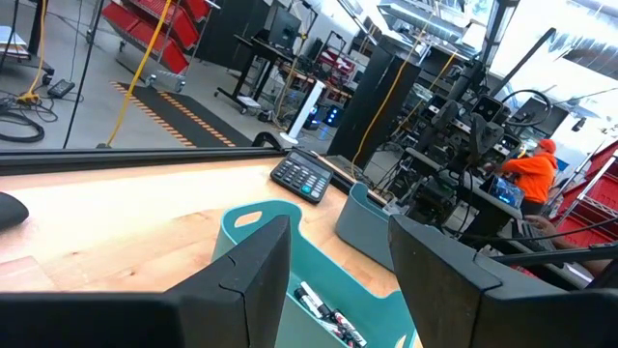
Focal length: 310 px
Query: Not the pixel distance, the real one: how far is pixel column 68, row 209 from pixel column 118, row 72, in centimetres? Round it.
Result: About 374 centimetres, straight-line.
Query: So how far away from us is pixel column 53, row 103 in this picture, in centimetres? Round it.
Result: About 217 centimetres from the camera.
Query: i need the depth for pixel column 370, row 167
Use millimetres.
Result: The camera is 4887 millimetres from pixel column 370, row 167.
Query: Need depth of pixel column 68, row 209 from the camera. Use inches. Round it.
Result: About 12 inches from the camera.
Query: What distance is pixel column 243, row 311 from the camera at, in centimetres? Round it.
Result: Pixel column 243, row 311 sits about 6 centimetres away.
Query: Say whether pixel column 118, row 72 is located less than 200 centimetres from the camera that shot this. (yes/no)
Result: No.
